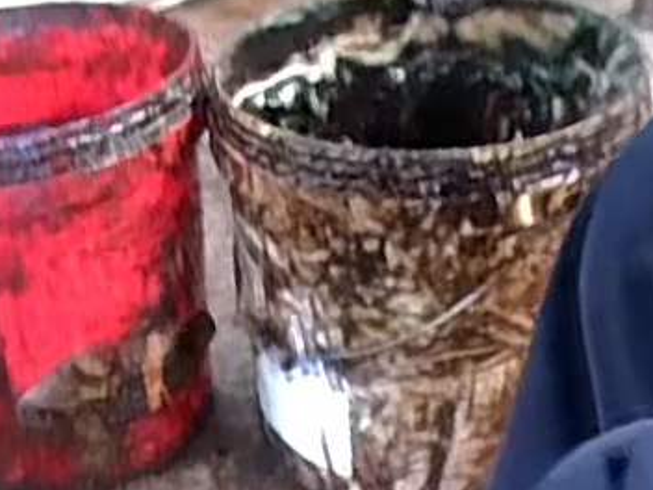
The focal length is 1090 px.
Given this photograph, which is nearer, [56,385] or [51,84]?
[56,385]

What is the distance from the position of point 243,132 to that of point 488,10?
0.871 feet

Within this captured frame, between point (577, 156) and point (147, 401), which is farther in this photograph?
point (147, 401)

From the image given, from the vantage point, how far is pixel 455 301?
2.438 ft

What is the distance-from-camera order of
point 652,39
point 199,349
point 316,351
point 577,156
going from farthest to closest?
point 652,39 → point 199,349 → point 316,351 → point 577,156

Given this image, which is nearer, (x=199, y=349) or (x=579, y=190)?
(x=579, y=190)

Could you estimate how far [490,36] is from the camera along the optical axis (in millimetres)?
909

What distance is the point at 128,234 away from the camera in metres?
0.78

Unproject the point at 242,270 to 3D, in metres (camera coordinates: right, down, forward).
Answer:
(-0.065, 0.019, 0.835)

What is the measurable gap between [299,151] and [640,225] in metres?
0.33

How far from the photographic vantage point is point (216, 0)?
174.8 cm

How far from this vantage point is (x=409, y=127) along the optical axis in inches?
37.57

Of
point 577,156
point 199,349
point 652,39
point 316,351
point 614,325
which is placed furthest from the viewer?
point 652,39

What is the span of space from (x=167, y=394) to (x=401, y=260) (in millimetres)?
258

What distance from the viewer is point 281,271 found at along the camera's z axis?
78.5 cm

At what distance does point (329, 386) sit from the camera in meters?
0.81

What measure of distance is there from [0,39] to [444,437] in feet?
1.72

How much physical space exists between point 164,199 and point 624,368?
45.0 cm

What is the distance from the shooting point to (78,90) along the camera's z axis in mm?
974

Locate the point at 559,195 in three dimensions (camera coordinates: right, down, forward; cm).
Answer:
(14.2, -3.0, 70.6)

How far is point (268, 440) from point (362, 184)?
31.5 centimetres

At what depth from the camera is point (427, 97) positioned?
94.3 cm

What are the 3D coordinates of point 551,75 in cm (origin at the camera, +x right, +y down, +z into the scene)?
(17.4, -13.3, 89.6)
